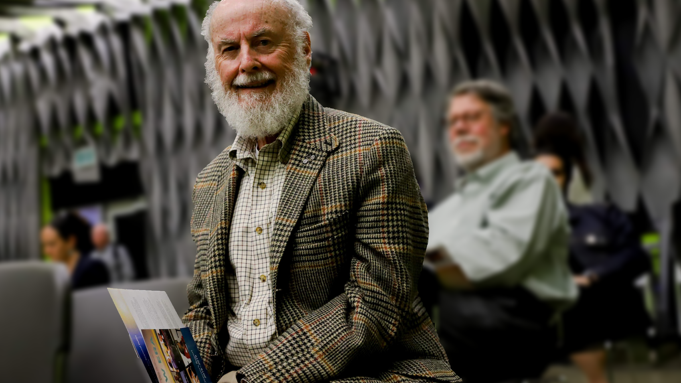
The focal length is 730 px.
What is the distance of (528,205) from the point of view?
239cm

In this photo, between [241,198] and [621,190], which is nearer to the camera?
[241,198]

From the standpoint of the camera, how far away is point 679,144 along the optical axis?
4894 millimetres

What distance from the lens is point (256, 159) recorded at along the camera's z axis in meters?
1.20

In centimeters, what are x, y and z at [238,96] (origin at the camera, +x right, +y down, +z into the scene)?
(-16, -15, 114)

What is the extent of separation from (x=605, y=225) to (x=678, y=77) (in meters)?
2.10

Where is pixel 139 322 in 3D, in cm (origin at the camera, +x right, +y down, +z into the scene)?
(-28, 18, 99)

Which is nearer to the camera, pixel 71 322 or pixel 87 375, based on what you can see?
pixel 71 322

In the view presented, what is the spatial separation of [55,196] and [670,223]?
6300 millimetres

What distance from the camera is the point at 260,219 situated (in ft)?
3.79

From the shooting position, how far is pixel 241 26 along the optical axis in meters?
1.10

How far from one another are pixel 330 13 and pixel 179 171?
7.06ft

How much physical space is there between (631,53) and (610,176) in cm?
86

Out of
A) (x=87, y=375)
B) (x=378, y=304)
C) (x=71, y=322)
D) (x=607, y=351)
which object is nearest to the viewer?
(x=378, y=304)

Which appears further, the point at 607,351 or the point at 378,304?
the point at 607,351

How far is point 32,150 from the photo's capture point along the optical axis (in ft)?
26.6

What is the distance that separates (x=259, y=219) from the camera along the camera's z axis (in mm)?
1155

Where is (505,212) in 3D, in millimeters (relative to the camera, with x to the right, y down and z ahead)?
(543, 69, 2411)

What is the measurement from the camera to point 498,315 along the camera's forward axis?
235 cm

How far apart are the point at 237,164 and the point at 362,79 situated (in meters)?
4.75

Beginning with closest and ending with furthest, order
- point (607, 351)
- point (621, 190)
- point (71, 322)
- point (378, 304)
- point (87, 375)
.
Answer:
point (378, 304), point (71, 322), point (87, 375), point (607, 351), point (621, 190)

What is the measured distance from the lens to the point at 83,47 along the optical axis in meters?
7.50

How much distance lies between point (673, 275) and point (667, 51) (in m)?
1.52
